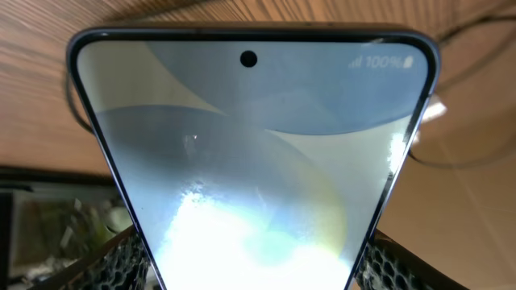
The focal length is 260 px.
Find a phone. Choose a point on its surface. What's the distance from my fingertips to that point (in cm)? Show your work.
Where the fingertips would meet: pixel (255, 238), depth: about 9.5 cm
Phone: pixel (255, 120), depth: about 6.2 cm
Forward = object depth - fingertip depth = 6.2 - 9.5 = -3.3 cm
Right of the fingertips: about 0.0 cm
Down from the fingertips: about -4.0 cm
Total distance = sqrt(forward^2 + right^2 + down^2) = sqrt((-3.3)^2 + 0.0^2 + (-4.0)^2) = 5.2 cm
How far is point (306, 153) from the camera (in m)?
0.067
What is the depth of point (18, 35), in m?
0.164
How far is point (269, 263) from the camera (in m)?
0.092
